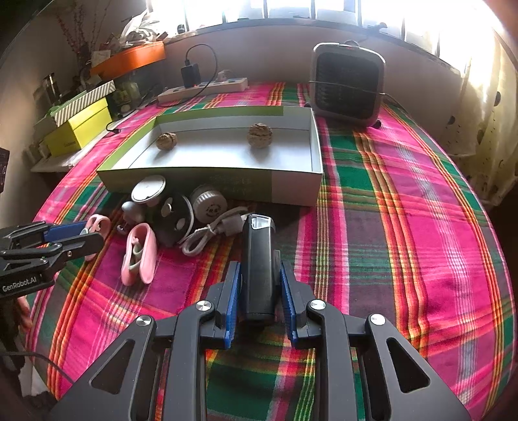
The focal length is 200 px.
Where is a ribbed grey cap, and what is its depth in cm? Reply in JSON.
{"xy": [209, 202], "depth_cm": 14.4}
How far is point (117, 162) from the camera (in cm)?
20.5
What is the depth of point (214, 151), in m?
0.23
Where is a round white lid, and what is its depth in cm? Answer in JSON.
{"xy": [148, 188], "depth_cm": 14.9}
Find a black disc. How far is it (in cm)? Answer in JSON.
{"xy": [175, 215], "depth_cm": 14.3}
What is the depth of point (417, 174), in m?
0.19
